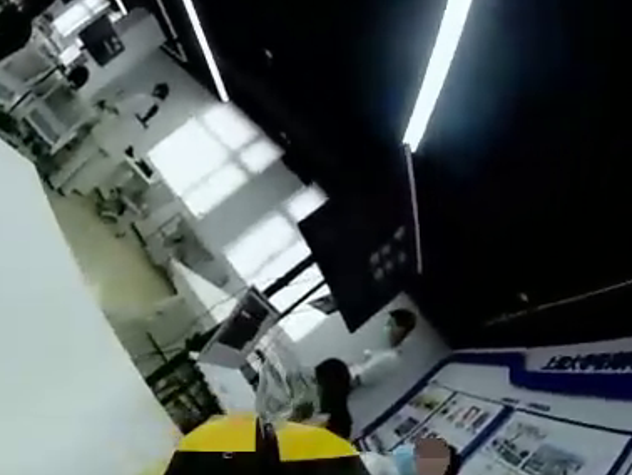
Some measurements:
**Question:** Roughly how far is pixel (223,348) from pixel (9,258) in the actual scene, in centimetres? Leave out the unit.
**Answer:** 60.3

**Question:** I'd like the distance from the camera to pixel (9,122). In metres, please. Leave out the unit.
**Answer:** 2.279

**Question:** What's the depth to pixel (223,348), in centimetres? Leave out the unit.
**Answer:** 91.3

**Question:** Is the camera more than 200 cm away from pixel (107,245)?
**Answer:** Yep

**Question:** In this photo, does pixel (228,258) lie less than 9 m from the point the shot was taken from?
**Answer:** Yep

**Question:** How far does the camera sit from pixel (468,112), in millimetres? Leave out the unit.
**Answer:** 2198

